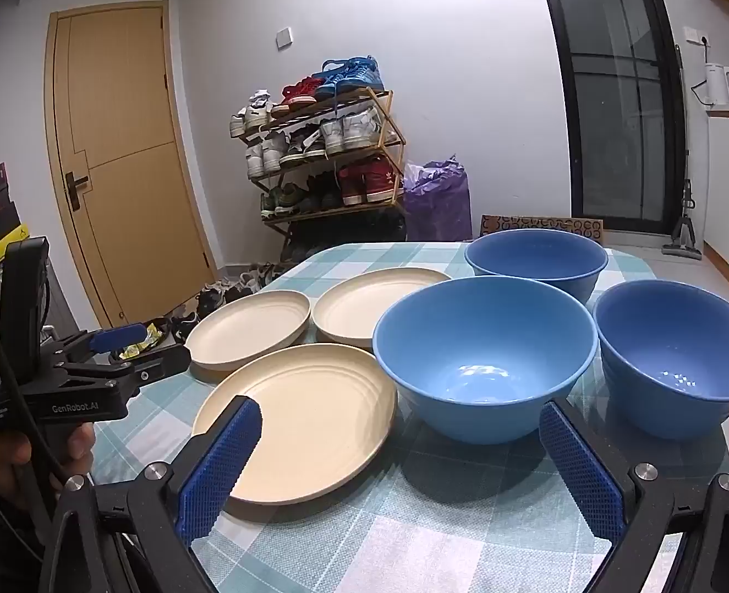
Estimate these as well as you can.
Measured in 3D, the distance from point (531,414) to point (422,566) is 119 mm.
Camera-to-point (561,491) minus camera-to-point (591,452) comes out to 110 mm.
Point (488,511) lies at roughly 183 mm from the camera.
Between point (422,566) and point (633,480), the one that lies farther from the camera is point (422,566).
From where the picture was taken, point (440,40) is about 1016 mm away.
